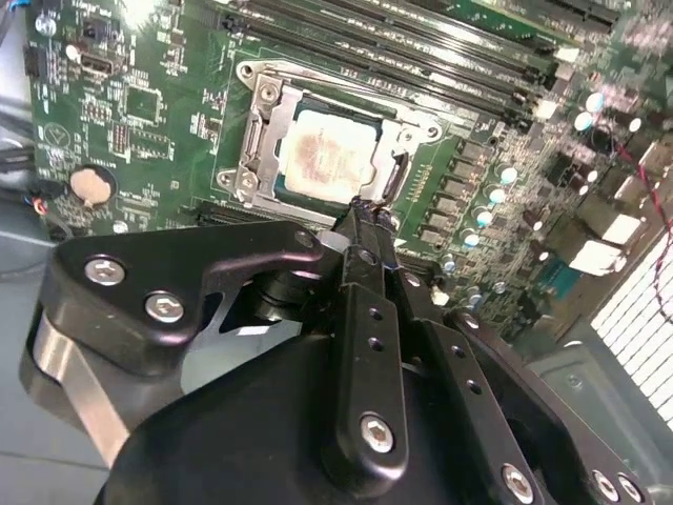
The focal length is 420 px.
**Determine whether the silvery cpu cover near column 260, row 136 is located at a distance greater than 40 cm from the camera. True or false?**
False.

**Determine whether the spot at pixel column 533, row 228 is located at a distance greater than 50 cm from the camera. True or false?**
False.

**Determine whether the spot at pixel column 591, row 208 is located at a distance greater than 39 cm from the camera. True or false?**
False.

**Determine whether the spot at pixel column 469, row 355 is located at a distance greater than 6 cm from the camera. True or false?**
True.

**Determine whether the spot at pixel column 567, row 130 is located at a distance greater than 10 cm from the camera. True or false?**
True.

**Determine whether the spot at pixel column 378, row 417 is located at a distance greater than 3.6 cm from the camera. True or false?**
True.

